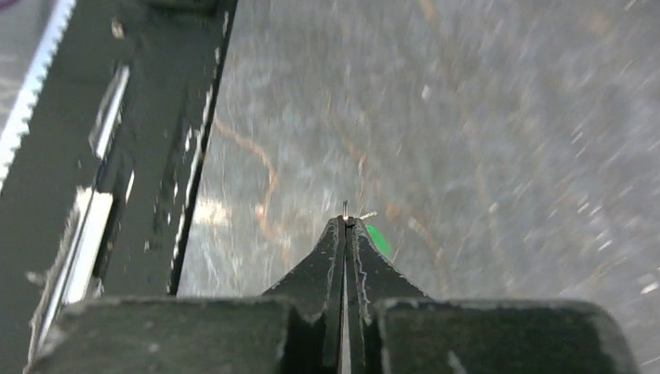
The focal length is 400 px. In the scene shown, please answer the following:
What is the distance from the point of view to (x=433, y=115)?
31.4 centimetres

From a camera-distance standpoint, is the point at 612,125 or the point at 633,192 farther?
the point at 612,125

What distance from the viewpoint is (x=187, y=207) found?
272mm

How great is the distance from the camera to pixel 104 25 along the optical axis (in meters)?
0.309

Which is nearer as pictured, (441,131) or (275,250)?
(275,250)

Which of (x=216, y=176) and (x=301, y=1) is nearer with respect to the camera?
(x=216, y=176)

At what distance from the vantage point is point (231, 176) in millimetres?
282

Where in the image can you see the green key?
(378, 240)

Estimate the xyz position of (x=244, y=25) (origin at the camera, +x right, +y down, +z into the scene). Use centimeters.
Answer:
(-6.9, -13.1, 32.7)

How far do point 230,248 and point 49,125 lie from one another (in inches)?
5.89

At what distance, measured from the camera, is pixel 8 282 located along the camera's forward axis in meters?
0.245

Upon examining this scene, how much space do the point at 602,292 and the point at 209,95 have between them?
1.046 feet

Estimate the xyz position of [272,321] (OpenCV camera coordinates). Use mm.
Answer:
(-5, 11, 34)

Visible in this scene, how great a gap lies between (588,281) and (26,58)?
0.434 metres

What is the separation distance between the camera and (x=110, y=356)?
0.106ft

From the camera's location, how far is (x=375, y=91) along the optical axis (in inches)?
12.45

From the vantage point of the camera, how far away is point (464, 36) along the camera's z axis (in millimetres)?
344

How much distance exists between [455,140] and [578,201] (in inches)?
4.17
